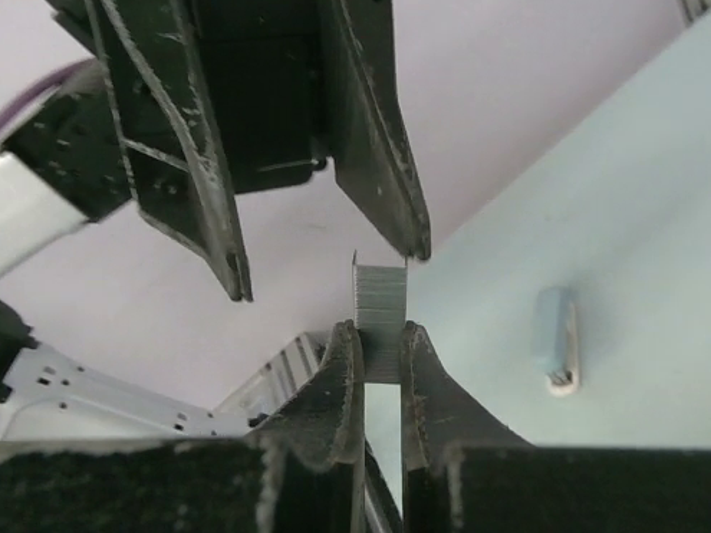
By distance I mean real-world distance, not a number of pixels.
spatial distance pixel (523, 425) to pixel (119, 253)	0.511 m
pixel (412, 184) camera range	0.152 m
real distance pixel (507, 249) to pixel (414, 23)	0.290 m
